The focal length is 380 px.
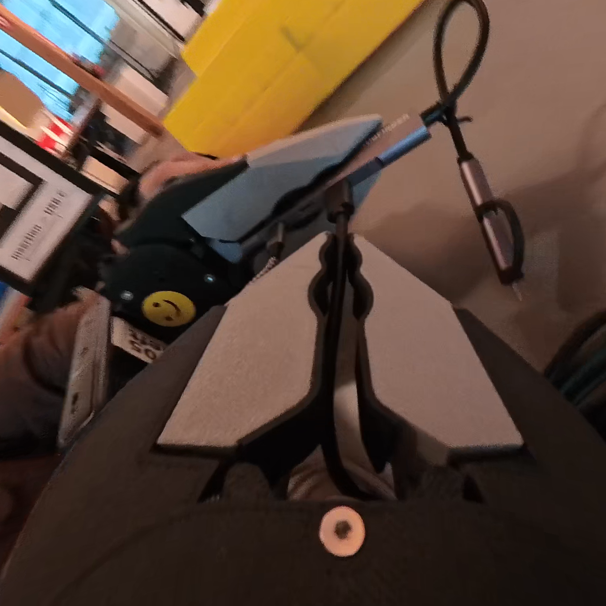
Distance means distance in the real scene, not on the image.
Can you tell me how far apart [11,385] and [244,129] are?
339 millimetres

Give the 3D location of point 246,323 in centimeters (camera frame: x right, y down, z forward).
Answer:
(-1.3, 0.5, 9.2)

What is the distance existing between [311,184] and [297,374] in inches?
4.71

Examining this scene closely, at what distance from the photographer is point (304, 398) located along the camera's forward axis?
0.074 m

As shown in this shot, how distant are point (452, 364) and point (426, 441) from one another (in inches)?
0.76

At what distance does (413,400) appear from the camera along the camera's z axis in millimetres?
72

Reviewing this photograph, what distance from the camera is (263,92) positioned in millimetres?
349

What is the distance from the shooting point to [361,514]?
54 mm

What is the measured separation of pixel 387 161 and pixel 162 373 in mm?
126

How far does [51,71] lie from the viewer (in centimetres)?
493.9

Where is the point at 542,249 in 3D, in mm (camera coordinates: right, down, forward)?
(107, -24, 156)

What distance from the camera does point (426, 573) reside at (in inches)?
1.88

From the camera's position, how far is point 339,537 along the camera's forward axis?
54mm

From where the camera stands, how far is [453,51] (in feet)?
0.830

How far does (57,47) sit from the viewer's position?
4.203m

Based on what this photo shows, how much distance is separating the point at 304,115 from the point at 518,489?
1.270 feet

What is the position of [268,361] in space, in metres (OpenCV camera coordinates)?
(-0.007, 0.012, 0.082)

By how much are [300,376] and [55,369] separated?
1.340 ft
